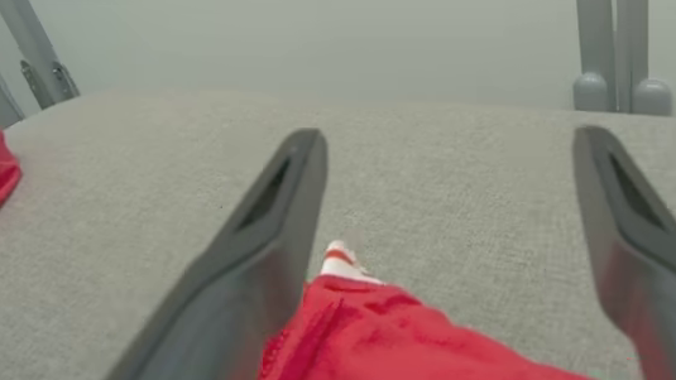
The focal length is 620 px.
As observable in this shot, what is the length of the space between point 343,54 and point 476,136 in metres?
0.486

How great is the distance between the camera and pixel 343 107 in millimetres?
498

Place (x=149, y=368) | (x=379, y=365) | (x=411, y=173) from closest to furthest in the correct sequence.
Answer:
(x=149, y=368) < (x=379, y=365) < (x=411, y=173)

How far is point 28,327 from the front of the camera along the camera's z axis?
1.196 ft

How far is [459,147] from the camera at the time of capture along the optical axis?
0.403 m

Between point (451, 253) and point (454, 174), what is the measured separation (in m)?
0.070

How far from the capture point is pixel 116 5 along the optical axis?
1.050m

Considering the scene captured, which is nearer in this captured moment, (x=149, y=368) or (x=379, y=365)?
(x=149, y=368)

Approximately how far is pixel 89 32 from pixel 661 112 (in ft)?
3.127

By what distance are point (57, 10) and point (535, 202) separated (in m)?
1.057

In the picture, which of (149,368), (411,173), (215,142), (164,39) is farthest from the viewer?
(164,39)

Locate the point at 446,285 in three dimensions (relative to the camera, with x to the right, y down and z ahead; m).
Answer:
(0.052, 0.045, 0.300)

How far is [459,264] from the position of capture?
30.8 centimetres

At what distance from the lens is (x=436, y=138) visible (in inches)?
16.52

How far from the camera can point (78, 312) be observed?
362 mm

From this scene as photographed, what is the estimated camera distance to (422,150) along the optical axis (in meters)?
0.406

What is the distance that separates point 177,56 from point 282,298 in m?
1.021

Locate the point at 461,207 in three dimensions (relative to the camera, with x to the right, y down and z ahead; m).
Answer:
(0.069, 0.010, 0.345)

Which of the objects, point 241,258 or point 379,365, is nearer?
point 241,258

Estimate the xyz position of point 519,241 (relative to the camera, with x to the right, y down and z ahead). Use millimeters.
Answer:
(92, 26, 310)

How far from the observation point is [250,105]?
53.9cm
